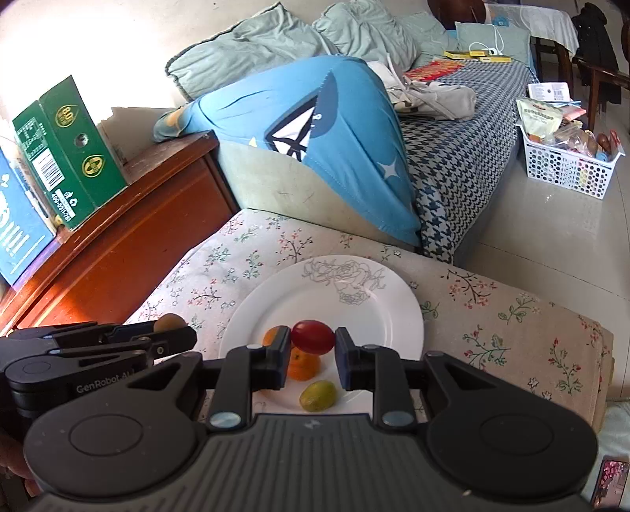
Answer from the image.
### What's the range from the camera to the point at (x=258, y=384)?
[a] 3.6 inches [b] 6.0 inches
a

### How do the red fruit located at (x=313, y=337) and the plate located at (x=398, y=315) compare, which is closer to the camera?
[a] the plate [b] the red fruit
b

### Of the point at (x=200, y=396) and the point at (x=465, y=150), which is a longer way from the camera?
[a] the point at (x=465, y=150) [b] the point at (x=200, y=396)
a

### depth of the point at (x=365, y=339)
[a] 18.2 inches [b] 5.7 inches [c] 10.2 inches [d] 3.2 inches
c

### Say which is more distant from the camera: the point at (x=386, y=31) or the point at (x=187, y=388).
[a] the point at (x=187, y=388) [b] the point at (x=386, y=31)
b

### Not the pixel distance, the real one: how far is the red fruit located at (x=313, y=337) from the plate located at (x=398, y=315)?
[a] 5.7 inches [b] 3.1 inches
a

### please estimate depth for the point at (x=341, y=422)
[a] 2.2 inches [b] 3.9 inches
a

